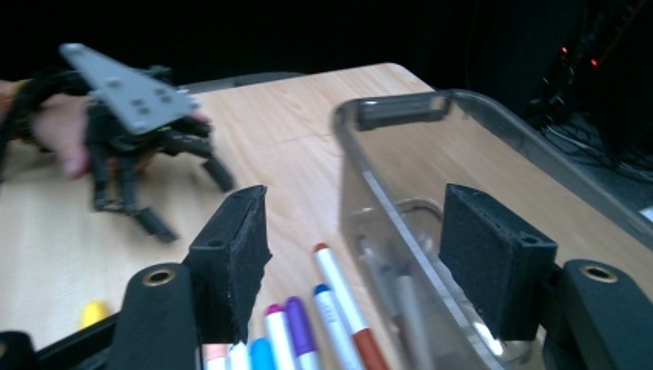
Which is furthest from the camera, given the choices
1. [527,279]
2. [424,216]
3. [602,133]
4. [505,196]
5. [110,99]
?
[602,133]

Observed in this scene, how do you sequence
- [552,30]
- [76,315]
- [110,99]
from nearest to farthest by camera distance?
[110,99]
[76,315]
[552,30]

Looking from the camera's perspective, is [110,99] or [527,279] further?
[110,99]

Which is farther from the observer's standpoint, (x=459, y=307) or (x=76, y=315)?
(x=76, y=315)

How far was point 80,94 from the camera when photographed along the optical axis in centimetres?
31.5

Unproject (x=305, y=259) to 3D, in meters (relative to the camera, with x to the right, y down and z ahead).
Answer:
(-0.019, 0.070, 0.316)

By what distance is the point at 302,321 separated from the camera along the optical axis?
260 mm

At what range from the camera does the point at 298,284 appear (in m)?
0.297

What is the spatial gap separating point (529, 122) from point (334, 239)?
1.676 metres

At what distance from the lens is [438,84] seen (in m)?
1.674

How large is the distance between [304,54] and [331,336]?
1.269 metres

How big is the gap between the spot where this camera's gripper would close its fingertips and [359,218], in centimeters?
16.8

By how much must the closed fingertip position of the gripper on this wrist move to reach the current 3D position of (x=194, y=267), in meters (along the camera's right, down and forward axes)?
(-0.035, 0.010, -0.045)

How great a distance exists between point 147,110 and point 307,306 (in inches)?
7.95

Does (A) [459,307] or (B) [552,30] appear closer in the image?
(A) [459,307]

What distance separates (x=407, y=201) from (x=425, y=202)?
22 millimetres

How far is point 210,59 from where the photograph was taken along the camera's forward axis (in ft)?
3.882

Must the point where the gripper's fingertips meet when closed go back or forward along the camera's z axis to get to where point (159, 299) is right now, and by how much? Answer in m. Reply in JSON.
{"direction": "back", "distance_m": 0.054}

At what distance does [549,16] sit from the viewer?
1291 mm

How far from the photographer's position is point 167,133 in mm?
319

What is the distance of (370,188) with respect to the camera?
0.691 ft

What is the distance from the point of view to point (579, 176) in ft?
0.815

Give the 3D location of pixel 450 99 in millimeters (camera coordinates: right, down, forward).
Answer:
(117, -80, 313)

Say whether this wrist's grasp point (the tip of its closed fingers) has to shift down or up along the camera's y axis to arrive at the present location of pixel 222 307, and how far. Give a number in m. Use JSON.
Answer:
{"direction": "down", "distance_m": 0.019}

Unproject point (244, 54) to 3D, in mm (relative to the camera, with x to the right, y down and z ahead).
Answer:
(-301, -481, 1231)

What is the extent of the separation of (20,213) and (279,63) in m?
1.130

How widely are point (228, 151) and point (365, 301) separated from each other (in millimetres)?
242
